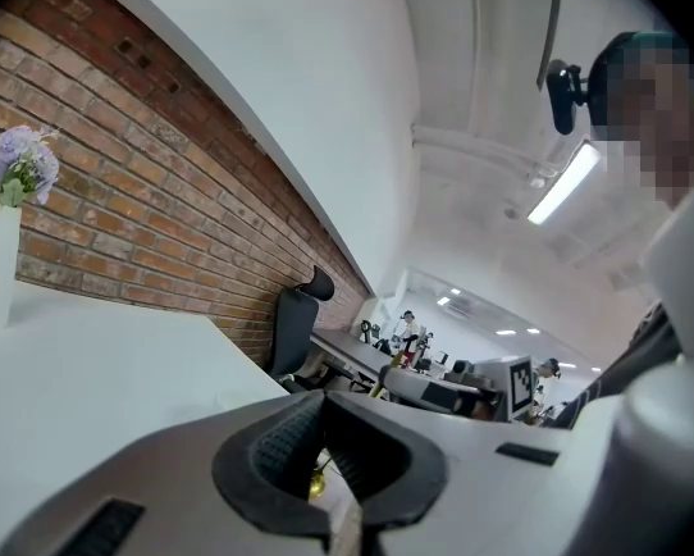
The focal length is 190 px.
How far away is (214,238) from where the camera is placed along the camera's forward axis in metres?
0.621

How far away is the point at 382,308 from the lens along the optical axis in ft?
11.835

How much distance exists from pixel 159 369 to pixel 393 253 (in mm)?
2846

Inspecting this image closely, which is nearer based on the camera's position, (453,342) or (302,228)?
(302,228)

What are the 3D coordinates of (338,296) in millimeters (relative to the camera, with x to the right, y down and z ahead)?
(-85, 192, 2000)

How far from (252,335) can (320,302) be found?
2.442 ft

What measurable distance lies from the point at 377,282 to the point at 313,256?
147.0 centimetres

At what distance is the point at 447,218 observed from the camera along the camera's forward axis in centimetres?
320.3

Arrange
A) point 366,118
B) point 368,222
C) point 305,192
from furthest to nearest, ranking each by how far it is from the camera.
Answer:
point 368,222 → point 366,118 → point 305,192

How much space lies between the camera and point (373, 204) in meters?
1.485

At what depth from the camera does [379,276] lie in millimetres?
2605

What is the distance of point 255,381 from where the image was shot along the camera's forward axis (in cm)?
48.4

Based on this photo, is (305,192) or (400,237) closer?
(305,192)

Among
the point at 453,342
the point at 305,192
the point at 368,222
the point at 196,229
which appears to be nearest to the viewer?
the point at 196,229

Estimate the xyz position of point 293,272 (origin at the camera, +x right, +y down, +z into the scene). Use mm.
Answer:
(-323, -38, 1153)

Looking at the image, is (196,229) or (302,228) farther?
(302,228)

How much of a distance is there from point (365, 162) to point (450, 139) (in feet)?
3.718

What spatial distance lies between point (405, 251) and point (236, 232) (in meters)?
2.951

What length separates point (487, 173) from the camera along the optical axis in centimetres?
197.3

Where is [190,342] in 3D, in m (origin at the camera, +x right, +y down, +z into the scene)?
(-0.477, 0.193, 0.460)

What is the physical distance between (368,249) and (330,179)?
3.075ft

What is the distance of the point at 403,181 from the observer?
198.5 cm

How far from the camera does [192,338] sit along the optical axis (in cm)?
48.3
